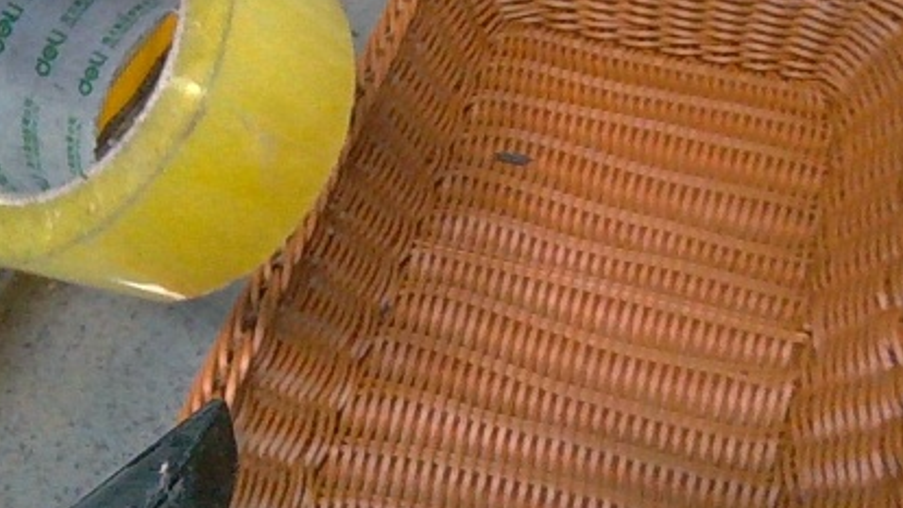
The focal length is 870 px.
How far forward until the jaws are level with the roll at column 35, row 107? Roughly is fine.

approx. 6 inches

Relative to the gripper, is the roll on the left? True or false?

true

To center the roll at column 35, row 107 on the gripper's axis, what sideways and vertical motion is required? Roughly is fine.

left: 6 inches, down: 1 inch

